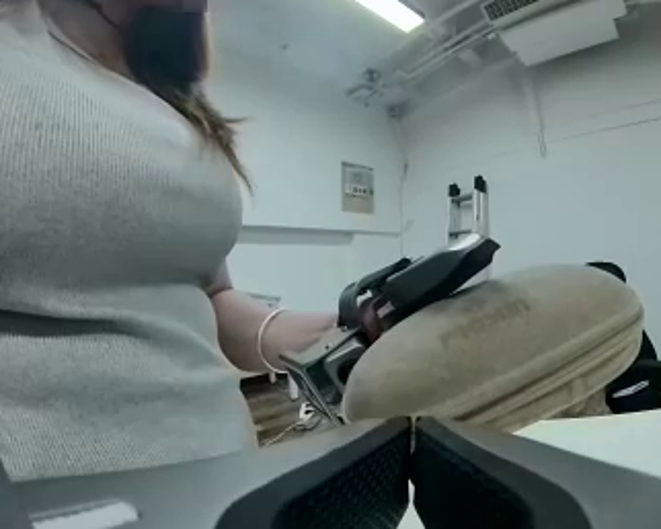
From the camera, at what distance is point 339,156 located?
9.861 ft

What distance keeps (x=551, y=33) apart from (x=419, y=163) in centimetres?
181.7

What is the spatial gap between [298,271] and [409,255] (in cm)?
122.9

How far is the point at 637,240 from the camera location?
1.416 meters

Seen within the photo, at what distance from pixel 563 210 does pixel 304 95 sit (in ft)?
8.282

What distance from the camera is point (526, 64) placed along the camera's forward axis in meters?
1.876

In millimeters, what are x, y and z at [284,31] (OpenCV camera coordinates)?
(-491, -1965, 2352)

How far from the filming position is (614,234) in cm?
155.3

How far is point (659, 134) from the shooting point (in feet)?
3.986

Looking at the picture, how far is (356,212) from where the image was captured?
10.170 feet

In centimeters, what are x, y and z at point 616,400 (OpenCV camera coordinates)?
(114.9, 59.7, 87.2)

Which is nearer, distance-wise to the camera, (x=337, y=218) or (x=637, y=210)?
(x=637, y=210)

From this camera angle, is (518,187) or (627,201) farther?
(518,187)

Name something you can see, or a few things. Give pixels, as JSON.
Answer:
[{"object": "case", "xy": [495, 339]}]

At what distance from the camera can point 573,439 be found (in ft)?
1.123

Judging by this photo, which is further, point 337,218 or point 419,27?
point 337,218

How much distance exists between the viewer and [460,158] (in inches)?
105.99

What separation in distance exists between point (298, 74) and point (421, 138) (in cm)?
142.2
